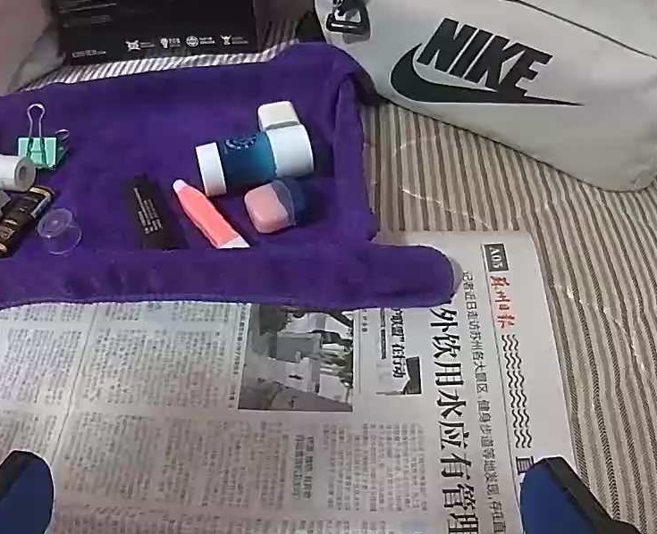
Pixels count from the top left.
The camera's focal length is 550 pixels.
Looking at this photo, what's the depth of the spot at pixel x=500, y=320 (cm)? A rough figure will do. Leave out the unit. 30
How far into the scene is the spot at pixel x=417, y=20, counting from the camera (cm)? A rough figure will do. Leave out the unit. 37
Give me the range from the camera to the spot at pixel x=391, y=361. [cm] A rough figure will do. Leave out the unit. 29
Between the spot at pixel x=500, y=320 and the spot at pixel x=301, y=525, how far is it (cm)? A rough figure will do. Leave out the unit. 16
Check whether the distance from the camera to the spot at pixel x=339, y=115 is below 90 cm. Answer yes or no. Yes.
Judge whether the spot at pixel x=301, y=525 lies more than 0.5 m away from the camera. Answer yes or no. No.
